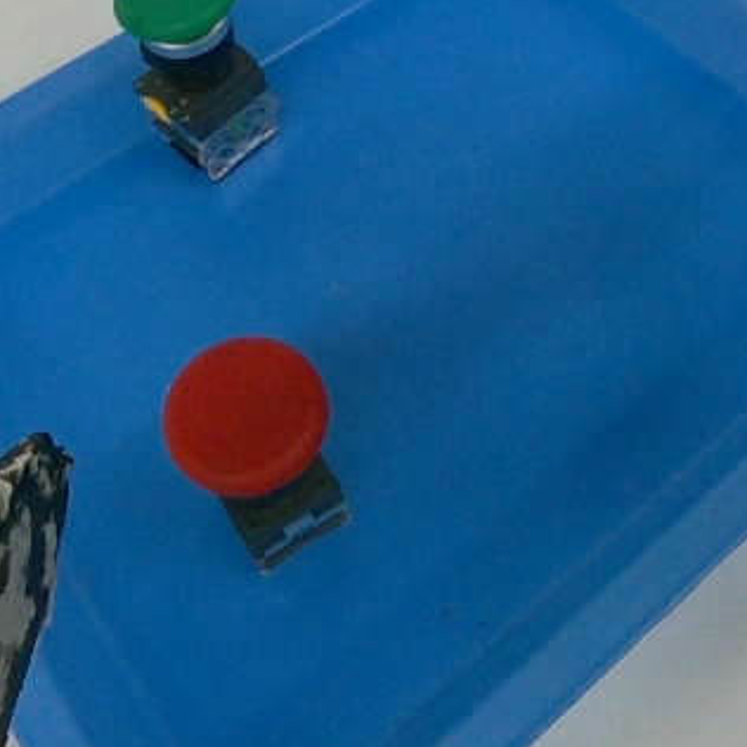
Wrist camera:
Query: What are the camera-frame x, y, z coordinates of the red button, in mm? The axes are x right, y down, z forward.
Result: (-30, 36, 217)
